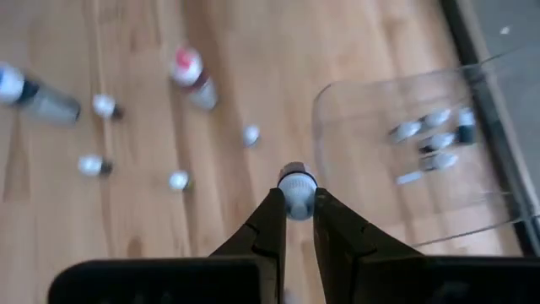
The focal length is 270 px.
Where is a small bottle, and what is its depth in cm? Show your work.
Pixel: (27, 94)
Endpoints: (28, 112), (42, 84)
Apparent span = sqrt((42 - 28)^2 + (112 - 84)^2) = 31 px
Physical span ≈ 3.3 cm
Depth = focal length * physical span / apparent span = 270 * 3.3 / 31 = 28.7 cm
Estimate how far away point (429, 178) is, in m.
0.356
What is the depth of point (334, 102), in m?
0.370
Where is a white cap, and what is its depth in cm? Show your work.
Pixel: (12, 77)
Endpoints: (12, 67), (12, 103)
Apparent span = 103 - 67 = 36 px
Physical span ≈ 3.6 cm
Depth = focal length * physical span / apparent span = 270 * 3.6 / 36 = 27.0 cm
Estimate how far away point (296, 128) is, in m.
0.361
